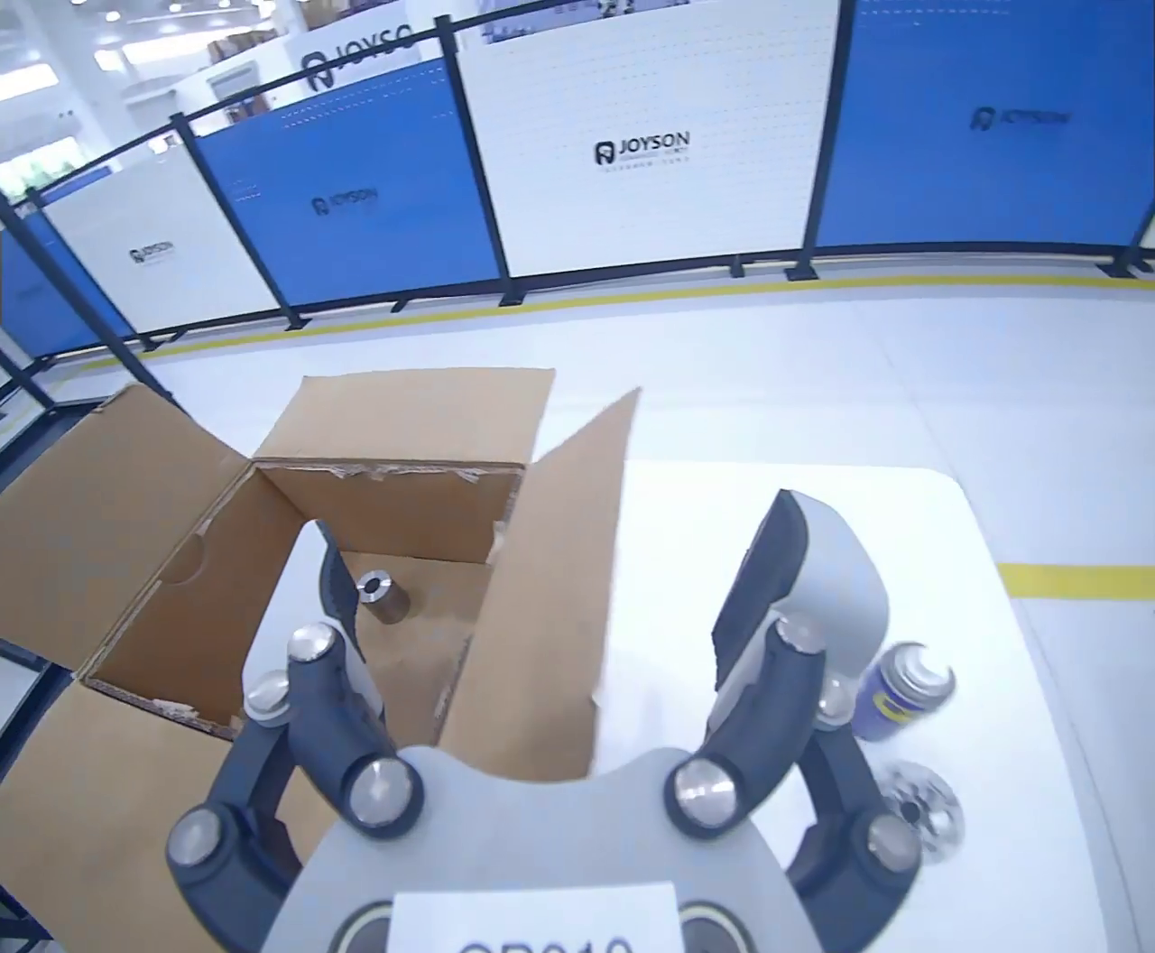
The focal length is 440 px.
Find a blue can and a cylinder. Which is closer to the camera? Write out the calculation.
Blue can: pixel (893, 697), depth ~ 27.4 cm
Cylinder: pixel (385, 596), depth ~ 43.2 cm
Compare the depths: 27.4 < 43.2
Closer: blue can
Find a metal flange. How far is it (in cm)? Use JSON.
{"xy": [920, 804], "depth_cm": 25.2}
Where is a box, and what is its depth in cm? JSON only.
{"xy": [135, 504], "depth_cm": 35.2}
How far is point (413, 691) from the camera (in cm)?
40.4
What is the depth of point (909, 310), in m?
1.754
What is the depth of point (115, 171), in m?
2.141
